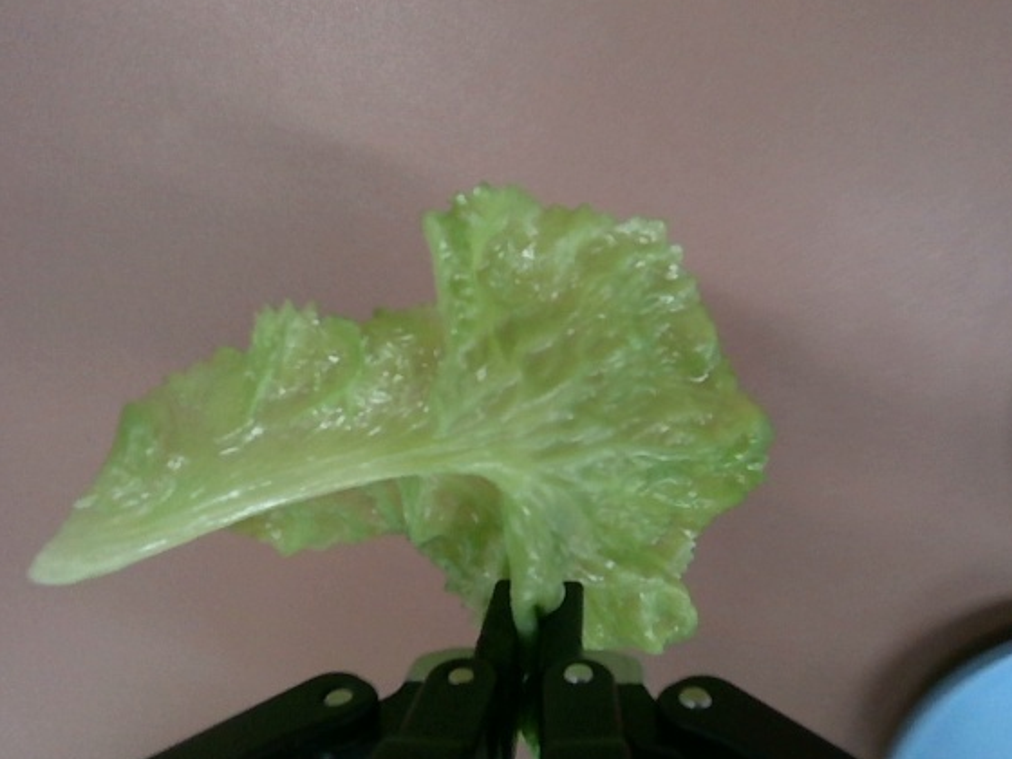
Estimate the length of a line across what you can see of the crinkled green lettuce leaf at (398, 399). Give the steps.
True size ≈ 12.3 cm
Edge pixels: (181, 374), (766, 442)
Size in pixels = √((766 − 181)² + (442 − 374)²) = 589 px
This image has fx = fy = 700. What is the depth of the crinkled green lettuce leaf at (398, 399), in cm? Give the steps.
Distance = focal length × true size ÷ size in pixels = 700 × 12.3 ÷ 589 = 14.6 cm
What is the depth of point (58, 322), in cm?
30.2
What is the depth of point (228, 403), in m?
0.136
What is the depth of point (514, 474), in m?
0.136
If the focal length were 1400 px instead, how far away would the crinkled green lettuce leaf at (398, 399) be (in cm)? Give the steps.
Distance = focal length × true size ÷ size in pixels = 1400 × 12.3 ÷ 589 = 29.2 cm
